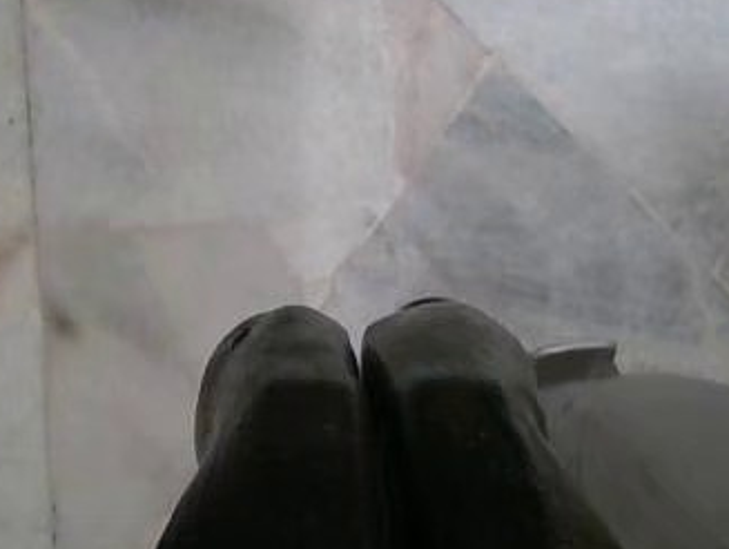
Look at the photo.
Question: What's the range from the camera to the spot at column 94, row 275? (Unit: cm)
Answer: 66.5 cm

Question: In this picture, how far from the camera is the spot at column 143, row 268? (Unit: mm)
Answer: 662 mm

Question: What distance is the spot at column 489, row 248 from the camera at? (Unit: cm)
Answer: 64.8 cm

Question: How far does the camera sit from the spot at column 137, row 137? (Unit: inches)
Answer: 26.1 in

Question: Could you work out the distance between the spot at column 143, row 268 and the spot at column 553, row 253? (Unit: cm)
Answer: 29.5 cm

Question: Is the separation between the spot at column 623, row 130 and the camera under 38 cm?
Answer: No

